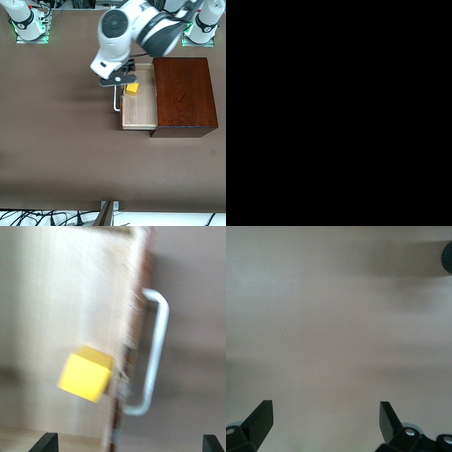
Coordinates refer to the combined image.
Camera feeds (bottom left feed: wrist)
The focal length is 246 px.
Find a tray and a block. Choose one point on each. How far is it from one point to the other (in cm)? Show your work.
Tray: pixel (43, 288), depth: about 31.7 cm
Block: pixel (86, 373), depth: about 30.2 cm
Gap across the image: about 12.5 cm
Depth gap = 31.7 - 30.2 = 1.5 cm
Straight-line distance = sqrt(gap across the image^2 + depth gap^2) = sqrt(12.5^2 + 1.5^2) = 12.6 cm
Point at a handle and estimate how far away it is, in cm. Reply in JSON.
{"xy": [154, 352], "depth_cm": 31.8}
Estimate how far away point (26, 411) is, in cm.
36.2
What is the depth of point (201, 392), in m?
0.485
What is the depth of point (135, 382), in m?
0.482
